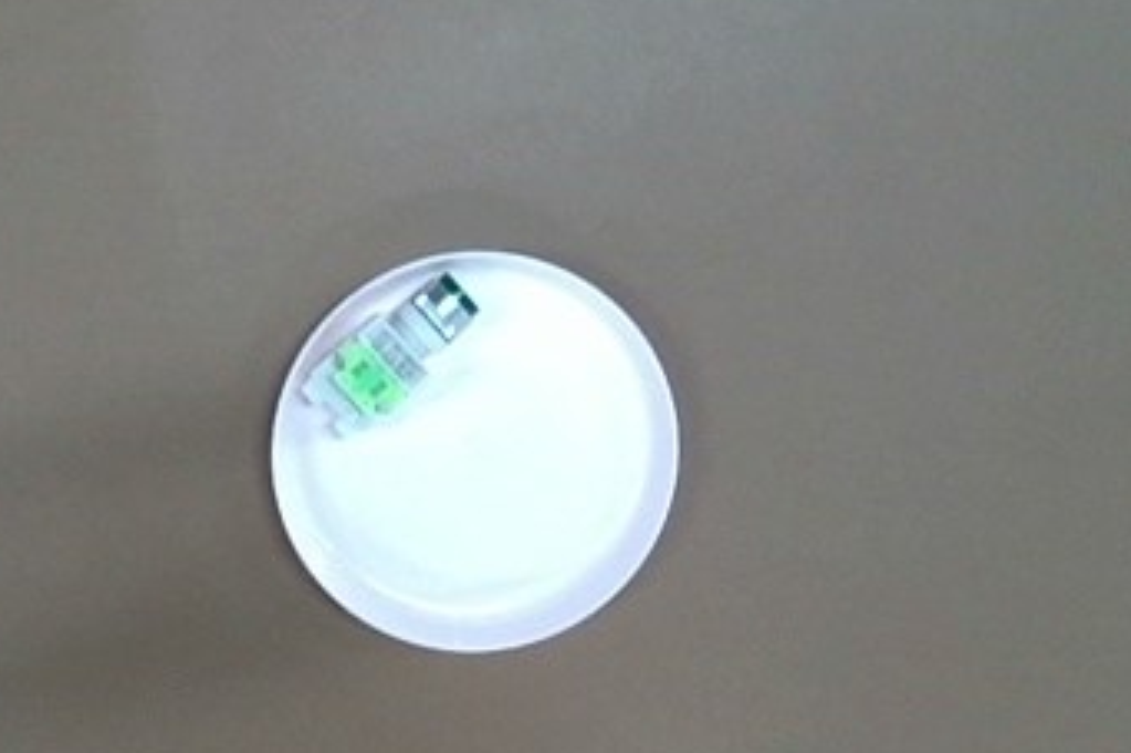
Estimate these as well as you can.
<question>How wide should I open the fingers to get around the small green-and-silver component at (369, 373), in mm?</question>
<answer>approximately 35mm</answer>
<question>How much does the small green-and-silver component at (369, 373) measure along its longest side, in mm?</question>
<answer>approximately 77mm</answer>
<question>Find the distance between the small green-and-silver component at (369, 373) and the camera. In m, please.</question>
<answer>approximately 0.56m</answer>
